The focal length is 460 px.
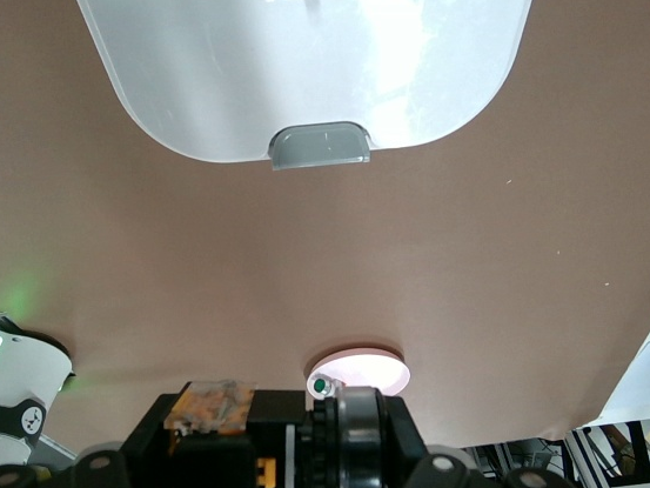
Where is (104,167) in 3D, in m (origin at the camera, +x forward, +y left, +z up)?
(0.470, 0.232, 0.080)

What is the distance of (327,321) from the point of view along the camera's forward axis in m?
0.697

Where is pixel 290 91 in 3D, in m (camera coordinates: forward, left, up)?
(0.266, 0.020, 0.088)

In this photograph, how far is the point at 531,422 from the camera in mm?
1042

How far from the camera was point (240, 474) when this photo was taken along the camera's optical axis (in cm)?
12.1

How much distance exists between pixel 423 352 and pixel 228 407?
0.689 m

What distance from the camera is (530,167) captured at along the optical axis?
1.712 feet

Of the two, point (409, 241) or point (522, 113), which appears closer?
point (522, 113)

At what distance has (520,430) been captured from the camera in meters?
1.071

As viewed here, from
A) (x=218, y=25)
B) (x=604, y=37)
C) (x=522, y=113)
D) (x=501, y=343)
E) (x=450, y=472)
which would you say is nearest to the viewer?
(x=450, y=472)

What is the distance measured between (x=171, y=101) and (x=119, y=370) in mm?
626

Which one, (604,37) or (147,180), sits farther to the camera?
(147,180)

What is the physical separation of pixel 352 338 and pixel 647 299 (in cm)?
46.9

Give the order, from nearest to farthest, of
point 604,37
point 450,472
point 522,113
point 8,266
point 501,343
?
point 450,472
point 604,37
point 522,113
point 8,266
point 501,343

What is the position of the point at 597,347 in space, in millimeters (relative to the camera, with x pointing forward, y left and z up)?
(821, -487, -186)

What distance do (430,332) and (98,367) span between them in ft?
1.812

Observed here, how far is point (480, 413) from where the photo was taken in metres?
0.983

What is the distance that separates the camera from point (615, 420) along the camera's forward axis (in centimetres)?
107.4

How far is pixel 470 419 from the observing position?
0.999 metres

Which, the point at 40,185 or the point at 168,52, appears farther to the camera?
the point at 40,185

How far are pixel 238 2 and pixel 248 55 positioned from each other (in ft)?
0.089

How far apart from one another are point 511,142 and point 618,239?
0.832 feet

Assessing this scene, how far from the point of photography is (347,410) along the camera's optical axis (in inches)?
5.34
